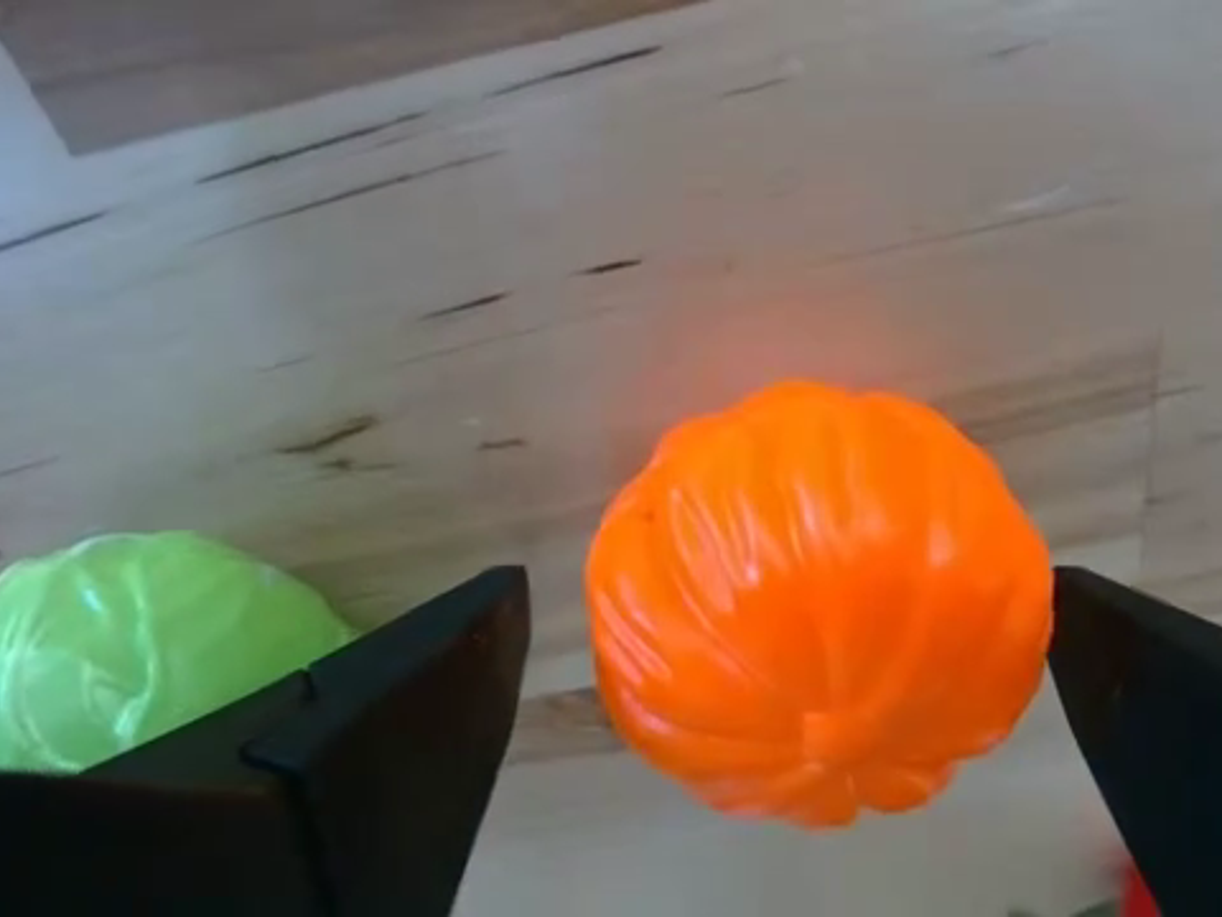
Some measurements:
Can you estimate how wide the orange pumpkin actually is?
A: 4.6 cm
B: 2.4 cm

A

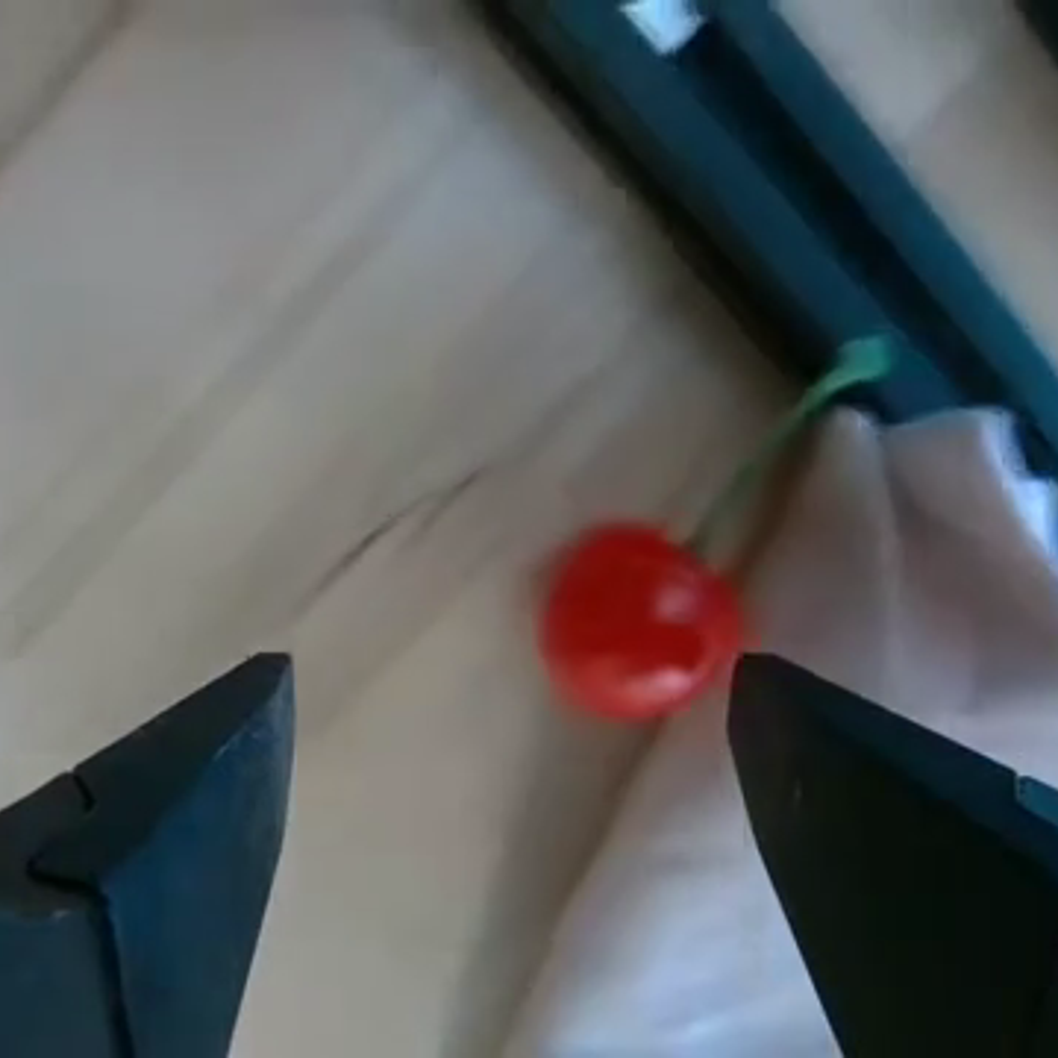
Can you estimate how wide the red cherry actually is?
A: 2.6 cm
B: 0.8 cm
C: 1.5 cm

A

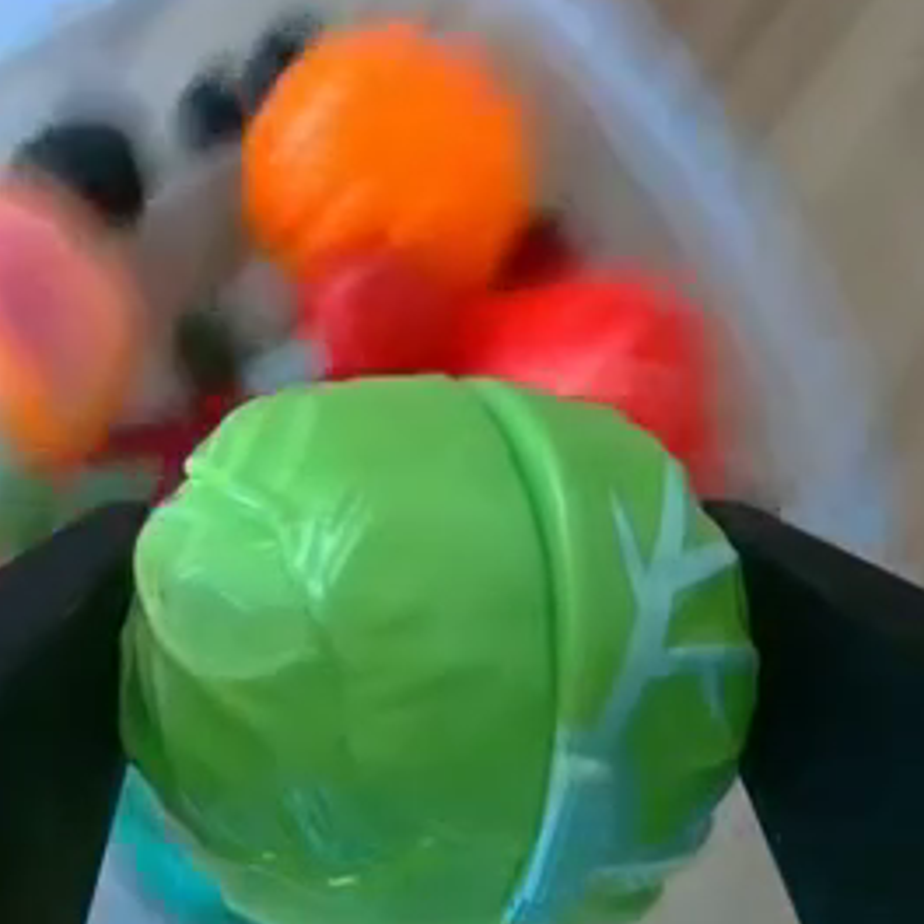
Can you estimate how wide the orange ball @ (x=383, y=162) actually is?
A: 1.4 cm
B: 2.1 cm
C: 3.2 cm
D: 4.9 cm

D

